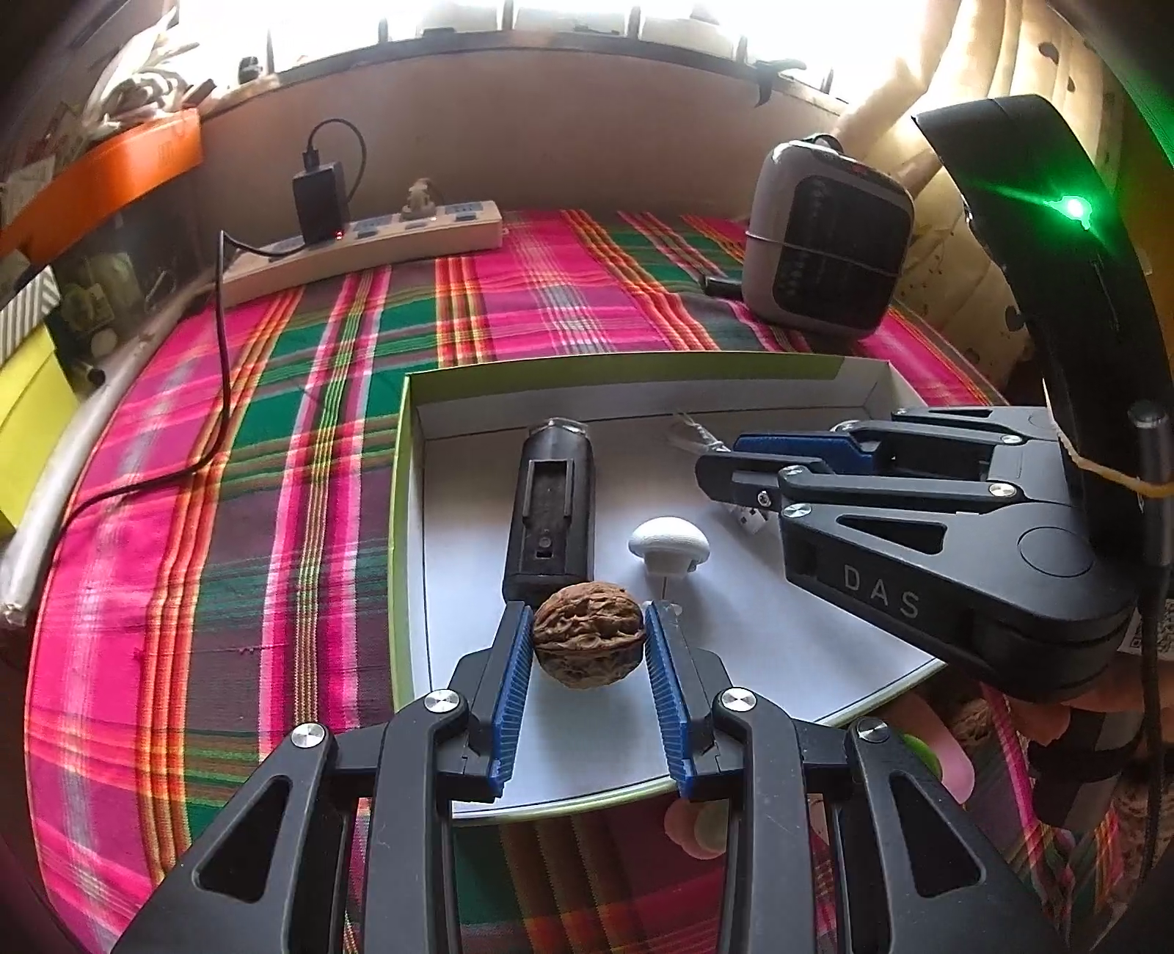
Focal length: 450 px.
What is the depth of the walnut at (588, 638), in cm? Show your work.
Real size: about 2.8 cm
Opposite edges: (579, 582), (597, 687)
Size in the image = sqrt((597 - 579)^2 + (687 - 582)^2) = 107 px
Depth = focal length * real size / size in the image = 450 * 2.8 / 107 = 11.8 cm
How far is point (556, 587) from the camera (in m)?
0.126
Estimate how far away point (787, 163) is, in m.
0.196
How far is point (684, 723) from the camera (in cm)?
7.1
